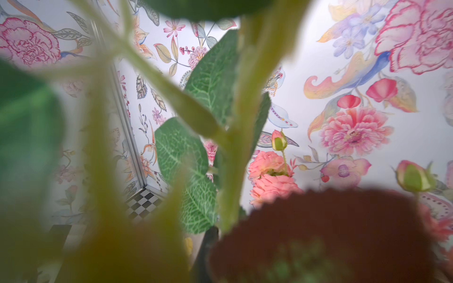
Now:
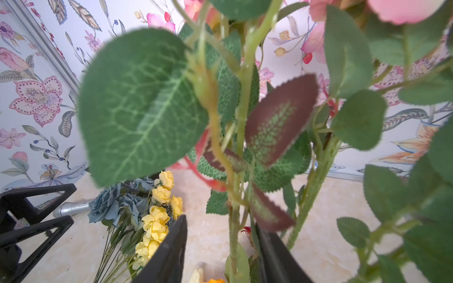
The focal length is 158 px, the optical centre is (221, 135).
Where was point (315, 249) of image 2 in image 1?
out of view
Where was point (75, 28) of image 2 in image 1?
[148, 104]
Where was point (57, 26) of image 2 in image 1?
[135, 99]
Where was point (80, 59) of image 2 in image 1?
[141, 121]
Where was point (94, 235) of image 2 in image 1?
out of view
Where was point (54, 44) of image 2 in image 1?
[127, 107]
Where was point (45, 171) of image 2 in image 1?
[84, 204]
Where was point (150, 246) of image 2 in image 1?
out of view
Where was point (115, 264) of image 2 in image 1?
out of view
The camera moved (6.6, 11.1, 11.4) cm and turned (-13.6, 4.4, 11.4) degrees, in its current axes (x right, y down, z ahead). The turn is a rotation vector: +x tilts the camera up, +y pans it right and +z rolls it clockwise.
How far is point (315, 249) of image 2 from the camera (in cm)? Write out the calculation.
Match in image 1: out of view, so can't triangulate
Estimated depth: about 38.3 cm
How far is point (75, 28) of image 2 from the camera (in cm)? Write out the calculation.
Match in image 1: (148, 104)
Lens distortion: small, but non-square pixels can throw off triangulation
Estimated depth: about 51.7 cm
